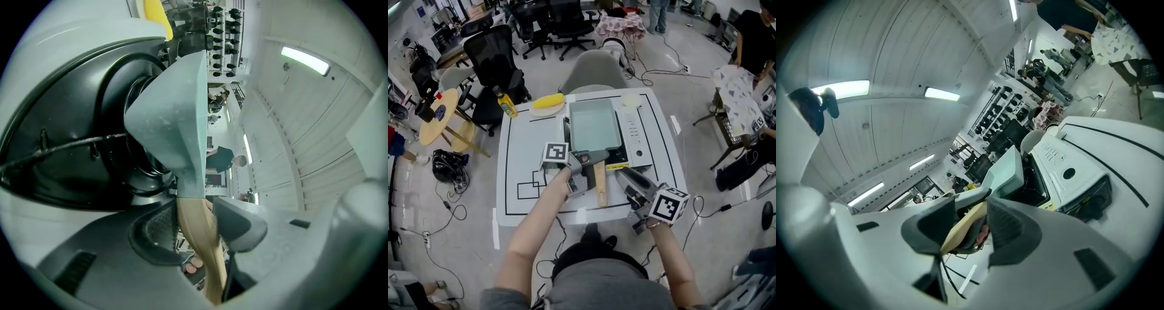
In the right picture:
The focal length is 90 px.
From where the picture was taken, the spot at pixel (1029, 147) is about 0.73 m away.
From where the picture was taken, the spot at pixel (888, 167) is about 2.11 m away.
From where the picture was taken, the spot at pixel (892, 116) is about 1.51 m away.
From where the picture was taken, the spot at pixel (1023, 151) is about 0.77 m away.
